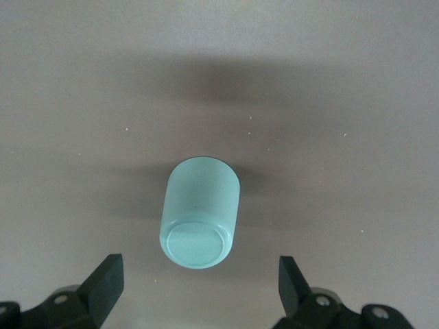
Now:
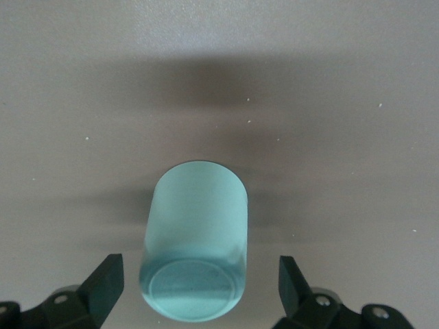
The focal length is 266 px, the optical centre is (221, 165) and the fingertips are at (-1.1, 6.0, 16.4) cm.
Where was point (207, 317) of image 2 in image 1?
[203, 265]
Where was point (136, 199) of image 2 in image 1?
[154, 181]
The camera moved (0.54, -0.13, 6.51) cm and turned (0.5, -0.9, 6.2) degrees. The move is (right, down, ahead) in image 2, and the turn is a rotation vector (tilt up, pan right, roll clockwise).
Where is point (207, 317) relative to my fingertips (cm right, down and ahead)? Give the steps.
In image 1: (203, 265)
Lens distortion: small
With the camera's turn undone = (203, 265) rotated by (-0.5, 0.9, -6.2) degrees = (218, 269)
Parallax in y = 269 − 317 = -48 px
Pixels from centre = 269 − 165 = 104 px
Depth = (focal length × move down − pixels from centre × move ahead) ÷ parallax = (266 × (-0.13) − 104 × 6.51) ÷ (-48) = (-34.58 − 677.04) ÷ (-48) = -711.62 ÷ (-48) = 14.8 cm
Right of the camera = (x − centre x) × depth ÷ focal length = (207 − 221) × 14.8 ÷ 266 = -0.8 cm
Down from the camera = (y − centre y) × depth ÷ focal length = (317 − 165) × 14.8 ÷ 266 = 8.5 cm
From the fingertips = (right, down, depth) − fingertips = (-0.8, 8.5, 14.8) − (-1.1, 6.0, 16.4) = (0.3, 2.5, -1.6) cm
Is that point where the fingertips would close? no
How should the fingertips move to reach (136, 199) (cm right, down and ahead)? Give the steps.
In image 1: (154, 181)
Lens distortion: small
With the camera's turn undone = (154, 181) rotated by (-0.5, 0.9, -6.2) degrees = (161, 190)
Parallax in x = 161 − 136 = 25 px
Pixels from centre = 161 − 221 = -60 px
Depth = (focal length × move right − pixels from centre × move ahead) ÷ parallax = (266 × 0.54 − (-60) × 6.51) ÷ 25 = (143.64 − (-390.6)) ÷ 25 = 534.24 ÷ 25 = 21.4 cm
Right of the camera = (x − centre x) × depth ÷ focal length = (136 − 221) × 21.4 ÷ 266 = -6.8 cm
Down from the camera = (y − centre y) × depth ÷ focal length = (199 − 165) × 21.4 ÷ 266 = 2.7 cm
From the fingertips = (right, down, depth) − fingertips = (-6.8, 2.7, 21.4) − (-1.1, 6.0, 16.4) = (-5.7, -3.3, 5.0) cm
Is that point where the fingertips would close? no
